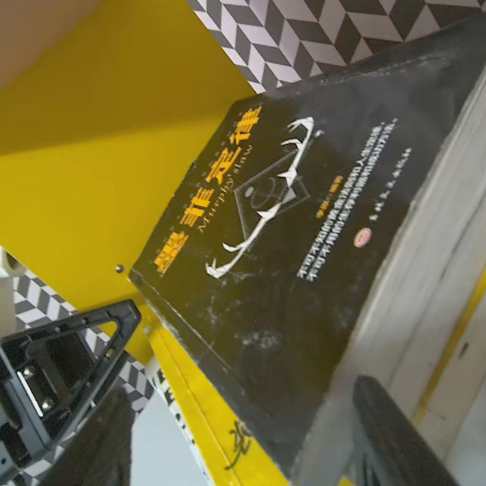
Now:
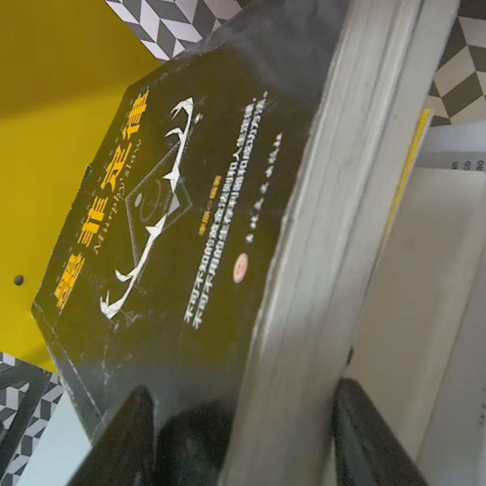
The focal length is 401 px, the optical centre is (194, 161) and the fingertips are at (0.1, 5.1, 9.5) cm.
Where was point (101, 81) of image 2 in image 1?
[205, 108]
